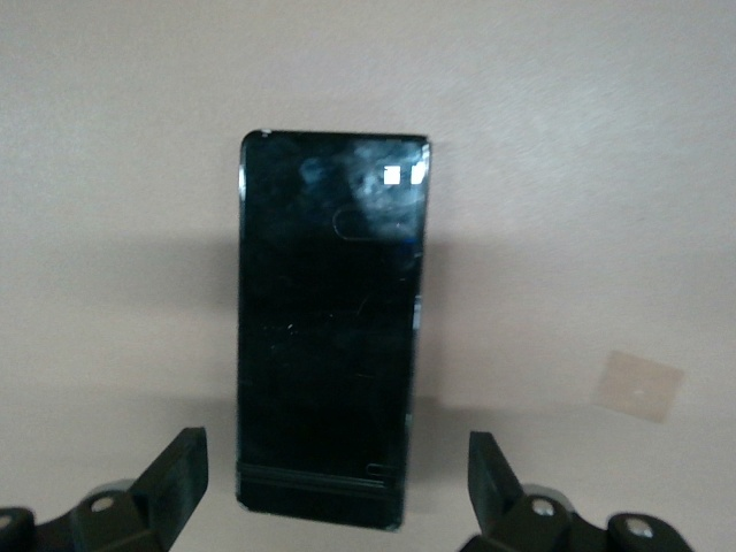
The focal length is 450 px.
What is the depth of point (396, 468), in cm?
16.2
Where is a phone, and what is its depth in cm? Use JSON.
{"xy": [334, 204], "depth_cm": 15.1}
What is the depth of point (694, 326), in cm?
17.4
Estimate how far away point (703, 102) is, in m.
0.161
